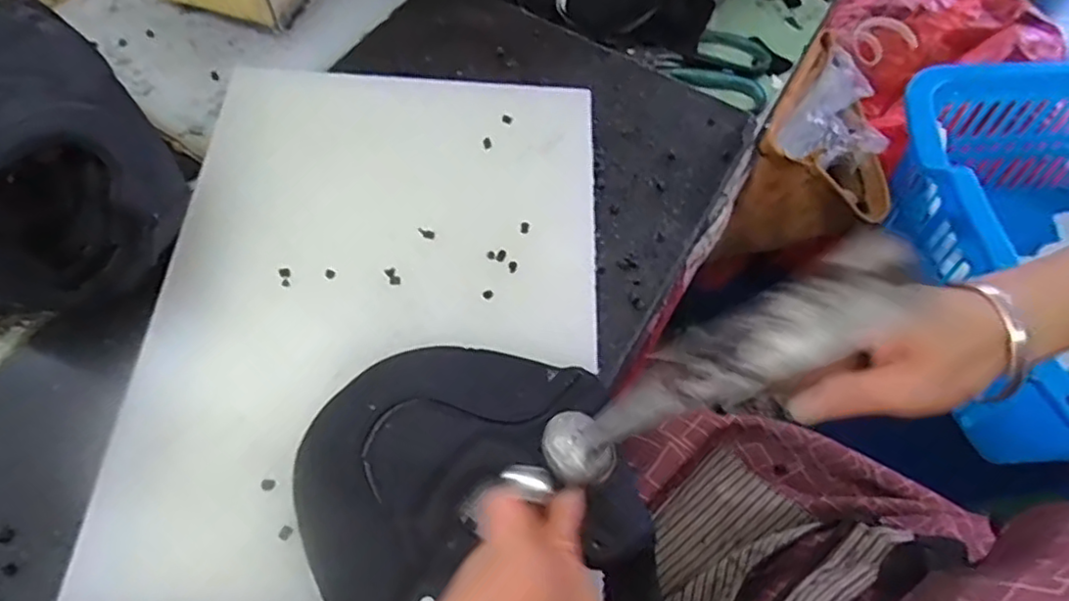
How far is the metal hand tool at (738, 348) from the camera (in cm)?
22.3
